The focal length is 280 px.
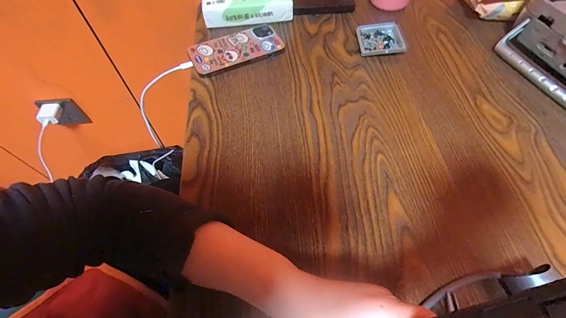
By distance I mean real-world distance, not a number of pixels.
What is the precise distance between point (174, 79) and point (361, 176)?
546 mm

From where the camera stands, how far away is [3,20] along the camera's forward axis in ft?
1.701

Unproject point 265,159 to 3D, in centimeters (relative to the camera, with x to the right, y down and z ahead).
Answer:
(-2.1, 0.0, 33.6)

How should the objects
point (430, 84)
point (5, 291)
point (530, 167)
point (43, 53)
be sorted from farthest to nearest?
1. point (43, 53)
2. point (430, 84)
3. point (530, 167)
4. point (5, 291)

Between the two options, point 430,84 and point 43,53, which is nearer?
point 430,84

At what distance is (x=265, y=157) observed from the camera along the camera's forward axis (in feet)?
1.107

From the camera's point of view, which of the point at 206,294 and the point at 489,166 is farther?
the point at 489,166

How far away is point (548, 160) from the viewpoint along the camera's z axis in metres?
0.334

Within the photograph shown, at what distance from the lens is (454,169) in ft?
1.080

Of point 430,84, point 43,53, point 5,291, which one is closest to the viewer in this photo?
point 5,291

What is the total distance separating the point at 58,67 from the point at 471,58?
0.847 metres

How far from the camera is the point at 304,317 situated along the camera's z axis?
18.5 cm

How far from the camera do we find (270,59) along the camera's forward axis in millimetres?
416

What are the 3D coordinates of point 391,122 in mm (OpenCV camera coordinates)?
(143, -48, 364)

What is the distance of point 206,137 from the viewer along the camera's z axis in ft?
1.151

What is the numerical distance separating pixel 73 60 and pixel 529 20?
87.0cm

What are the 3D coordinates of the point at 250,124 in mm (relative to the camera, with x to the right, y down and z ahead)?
(-43, -45, 360)

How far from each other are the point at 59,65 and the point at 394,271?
0.797 m

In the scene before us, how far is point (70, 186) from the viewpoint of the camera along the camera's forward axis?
25.9 centimetres

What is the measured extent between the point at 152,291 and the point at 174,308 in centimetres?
15.7

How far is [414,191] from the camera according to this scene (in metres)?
0.315

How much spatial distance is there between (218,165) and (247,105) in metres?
0.097

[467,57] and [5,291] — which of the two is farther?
[467,57]
